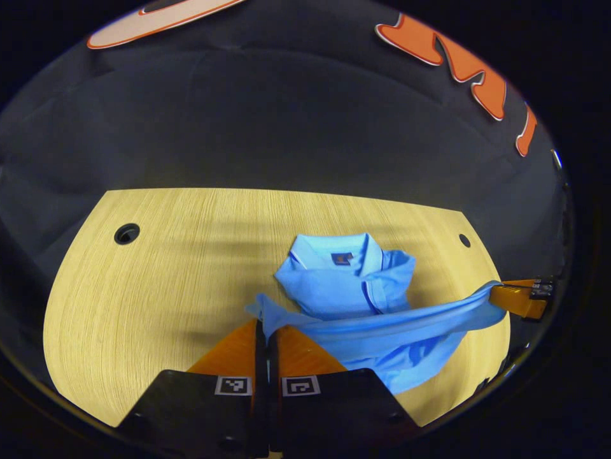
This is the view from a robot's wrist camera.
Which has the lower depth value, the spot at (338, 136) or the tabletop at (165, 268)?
The tabletop at (165, 268).
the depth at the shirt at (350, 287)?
0.299 meters.
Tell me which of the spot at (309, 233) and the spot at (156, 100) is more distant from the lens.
The spot at (309, 233).
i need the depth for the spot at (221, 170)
0.348 meters.
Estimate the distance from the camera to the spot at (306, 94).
0.235 meters.
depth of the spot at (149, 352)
0.162 meters.
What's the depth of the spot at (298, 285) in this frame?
0.287 meters.
